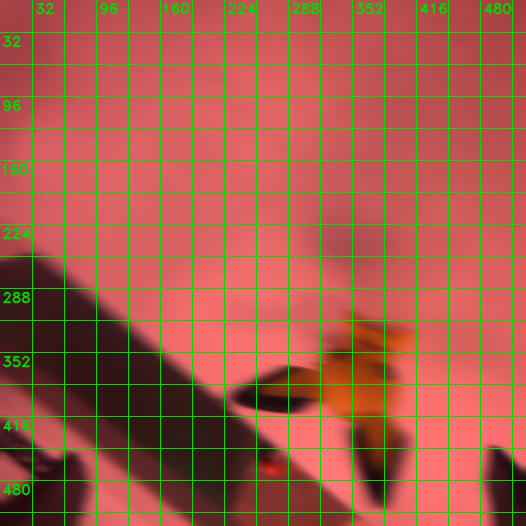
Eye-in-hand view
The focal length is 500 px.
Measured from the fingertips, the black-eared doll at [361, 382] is 9 centimetres away.
